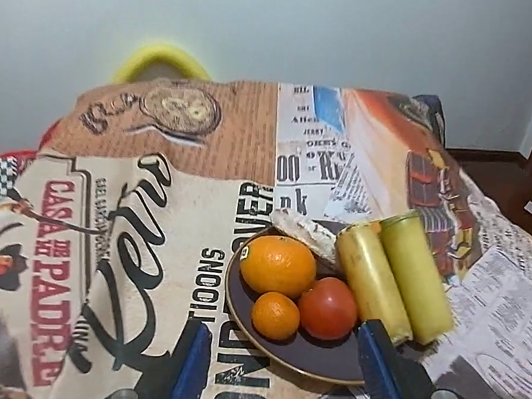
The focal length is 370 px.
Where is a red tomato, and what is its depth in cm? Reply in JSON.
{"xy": [326, 310], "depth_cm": 27.0}
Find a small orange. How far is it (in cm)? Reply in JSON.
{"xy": [273, 313], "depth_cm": 26.5}
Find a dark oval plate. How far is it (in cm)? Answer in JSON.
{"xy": [330, 361], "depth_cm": 26.8}
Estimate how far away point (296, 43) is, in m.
1.240
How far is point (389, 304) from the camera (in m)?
0.271
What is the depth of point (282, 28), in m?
1.186
